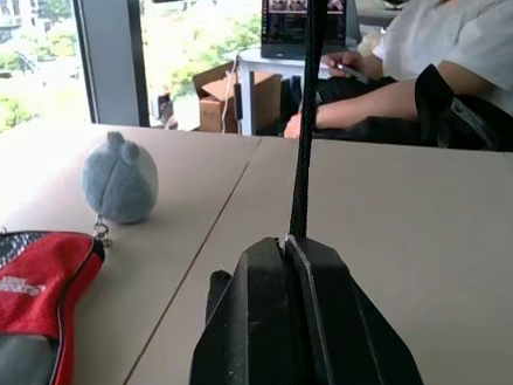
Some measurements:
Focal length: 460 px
Q: So how far away from us is the grey fuzzy ball at (118,177) in this picture?
A: 384 mm.
Q: Report the point-to-point distance between the grey fuzzy ball at (118,177) and the person at (443,49).
A: 756 mm.
Q: the grey fuzzy ball at (118,177) how wide
A: 69 mm.
Q: Need depth of the person at (443,49) from the camera.
A: 872 mm.
